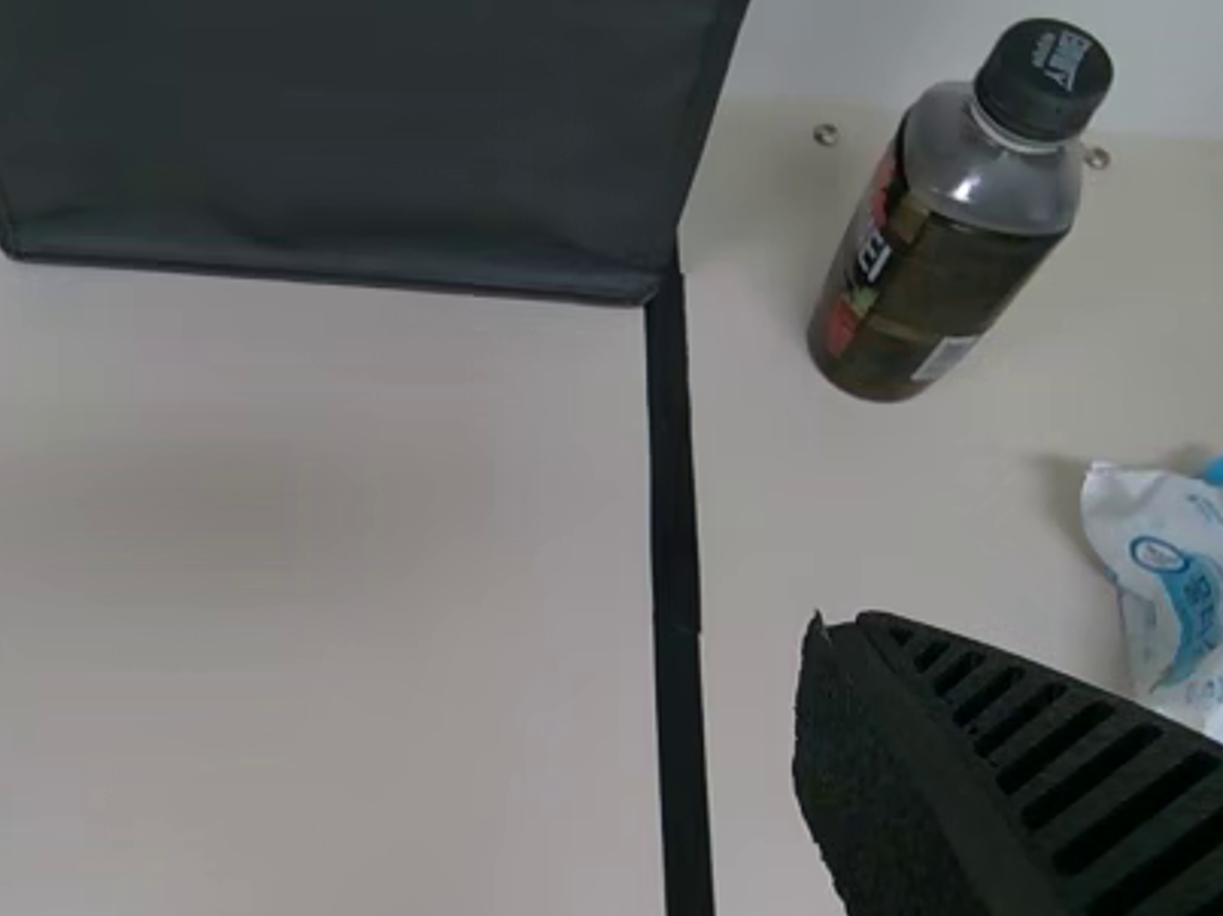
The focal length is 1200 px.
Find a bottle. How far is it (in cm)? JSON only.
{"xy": [975, 189], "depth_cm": 41.5}
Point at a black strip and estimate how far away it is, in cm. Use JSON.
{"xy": [672, 462], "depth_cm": 50.6}
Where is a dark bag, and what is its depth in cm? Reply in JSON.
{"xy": [429, 68], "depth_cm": 42.9}
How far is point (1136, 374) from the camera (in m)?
0.545
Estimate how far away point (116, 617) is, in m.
0.459
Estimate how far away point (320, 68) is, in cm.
43.0
